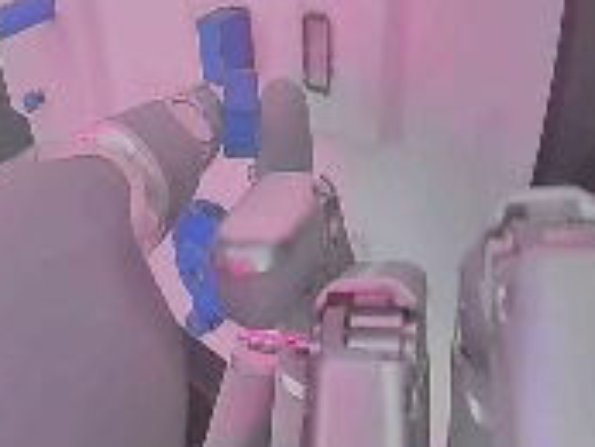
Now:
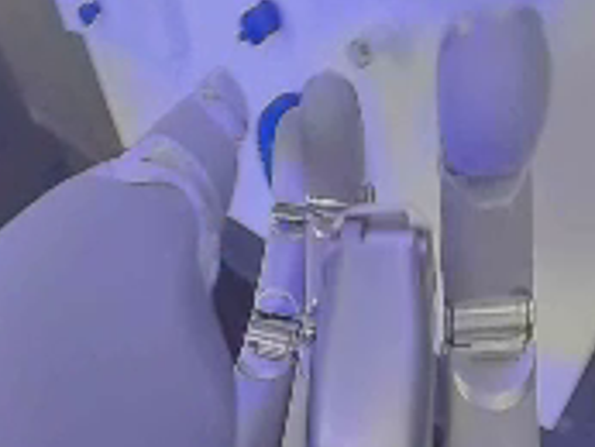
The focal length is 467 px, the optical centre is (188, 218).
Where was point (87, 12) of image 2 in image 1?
[32, 100]
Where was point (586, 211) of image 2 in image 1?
[443, 321]
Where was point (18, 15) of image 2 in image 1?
out of view
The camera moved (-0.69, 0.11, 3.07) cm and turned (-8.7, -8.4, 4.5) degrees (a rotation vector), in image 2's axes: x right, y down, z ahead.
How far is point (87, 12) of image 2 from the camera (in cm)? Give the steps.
Same point in image 1: (32, 100)
Lens distortion: too large to triangulate
Depth by eye ≈ 29.5 cm
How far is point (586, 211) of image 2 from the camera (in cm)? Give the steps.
Same point in image 1: (443, 321)
Lens distortion: too large to triangulate
Depth by eye ≈ 12.4 cm
